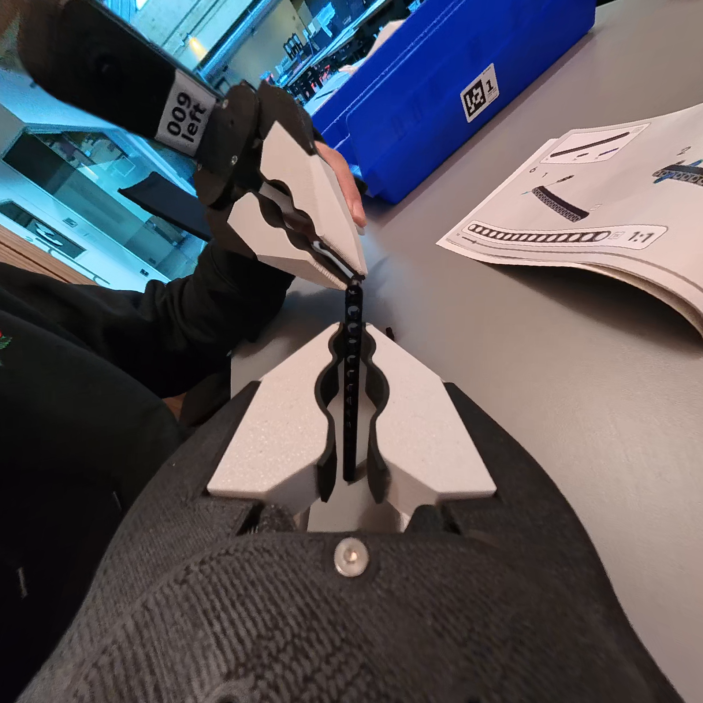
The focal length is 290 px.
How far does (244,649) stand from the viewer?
0.132ft

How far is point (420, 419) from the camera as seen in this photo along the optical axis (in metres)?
0.081

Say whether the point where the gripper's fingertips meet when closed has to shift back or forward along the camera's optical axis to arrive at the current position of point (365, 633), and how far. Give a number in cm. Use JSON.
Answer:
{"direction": "back", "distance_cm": 11.1}

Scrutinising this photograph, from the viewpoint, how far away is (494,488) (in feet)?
0.211

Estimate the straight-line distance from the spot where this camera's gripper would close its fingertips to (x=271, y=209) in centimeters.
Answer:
8.4

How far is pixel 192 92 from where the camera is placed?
0.174 m

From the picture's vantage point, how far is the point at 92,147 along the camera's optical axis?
175.65 inches

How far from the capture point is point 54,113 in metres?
3.866

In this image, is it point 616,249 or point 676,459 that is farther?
point 616,249

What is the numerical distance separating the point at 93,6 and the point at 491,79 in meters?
0.332

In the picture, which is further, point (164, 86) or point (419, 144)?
point (419, 144)

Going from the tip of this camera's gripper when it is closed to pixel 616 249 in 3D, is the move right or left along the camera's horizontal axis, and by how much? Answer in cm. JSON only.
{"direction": "right", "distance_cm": 11.9}

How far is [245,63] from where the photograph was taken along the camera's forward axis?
195.91 inches

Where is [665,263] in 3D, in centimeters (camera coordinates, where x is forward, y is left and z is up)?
(11.7, -12.4, 3.5)

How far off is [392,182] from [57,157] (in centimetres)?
577.2

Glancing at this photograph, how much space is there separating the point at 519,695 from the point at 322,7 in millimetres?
6927

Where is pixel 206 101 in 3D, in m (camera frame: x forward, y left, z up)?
(0.184, 0.090, 0.156)

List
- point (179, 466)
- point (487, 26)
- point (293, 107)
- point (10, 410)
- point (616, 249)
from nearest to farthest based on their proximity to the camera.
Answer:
point (179, 466) → point (616, 249) → point (293, 107) → point (10, 410) → point (487, 26)

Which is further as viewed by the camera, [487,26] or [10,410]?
[487,26]

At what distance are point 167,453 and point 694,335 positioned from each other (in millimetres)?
333

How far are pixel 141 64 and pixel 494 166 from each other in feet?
0.892

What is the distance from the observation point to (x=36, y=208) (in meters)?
3.417

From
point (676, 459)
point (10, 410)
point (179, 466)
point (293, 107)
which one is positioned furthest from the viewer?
point (10, 410)

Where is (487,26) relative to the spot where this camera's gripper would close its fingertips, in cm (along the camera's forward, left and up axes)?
(11.7, -12.4, 28.2)

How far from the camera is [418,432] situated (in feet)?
0.253

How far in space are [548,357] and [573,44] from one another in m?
0.381

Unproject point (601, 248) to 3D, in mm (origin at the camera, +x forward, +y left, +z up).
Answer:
(139, -117, 48)
